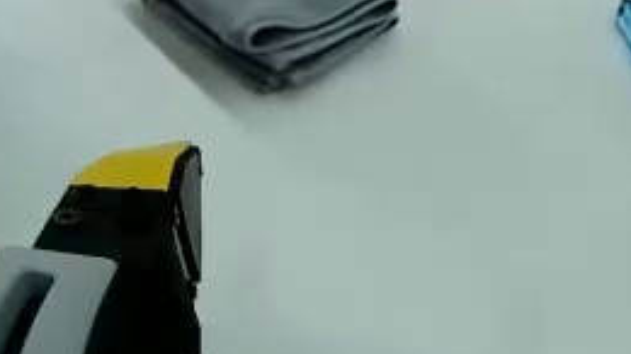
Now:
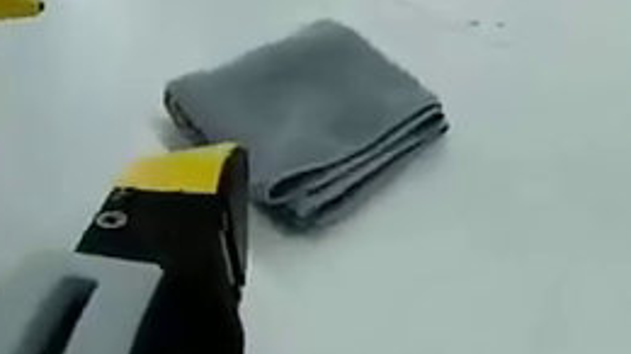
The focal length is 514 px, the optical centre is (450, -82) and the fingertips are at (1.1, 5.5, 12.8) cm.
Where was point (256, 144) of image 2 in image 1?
[231, 6]
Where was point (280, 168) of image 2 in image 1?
[259, 19]
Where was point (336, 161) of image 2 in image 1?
[306, 27]
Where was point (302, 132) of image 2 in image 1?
[272, 2]
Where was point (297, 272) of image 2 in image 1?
[267, 125]
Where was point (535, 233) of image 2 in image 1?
[488, 108]
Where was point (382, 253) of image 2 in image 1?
[350, 111]
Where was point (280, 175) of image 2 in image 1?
[259, 24]
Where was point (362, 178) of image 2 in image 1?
[330, 45]
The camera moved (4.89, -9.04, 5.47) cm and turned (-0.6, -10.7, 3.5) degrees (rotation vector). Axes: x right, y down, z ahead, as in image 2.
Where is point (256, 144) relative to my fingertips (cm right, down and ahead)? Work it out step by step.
In image 1: (231, 6)
Lens distortion: too large to triangulate
Depth by eye ≈ 31.9 cm
Right of the camera ≈ -13.7 cm
Down from the camera ≈ 16.0 cm
From the fingertips = (right, down, depth) - fingertips = (-13.7, 16.0, 31.9) - (1.1, 5.5, 12.8) = (-14.8, 10.5, 19.1) cm
Would the fingertips close on that exact spot? no
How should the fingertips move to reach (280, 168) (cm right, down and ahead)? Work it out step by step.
In image 1: (259, 19)
Lens distortion: too large to triangulate
Depth by eye ≈ 30.3 cm
Right of the camera ≈ -11.4 cm
Down from the camera ≈ 16.9 cm
From the fingertips = (right, down, depth) - fingertips = (-11.4, 16.9, 30.3) - (1.1, 5.5, 12.8) = (-12.5, 11.4, 17.5) cm
Would the fingertips close on that exact spot? no
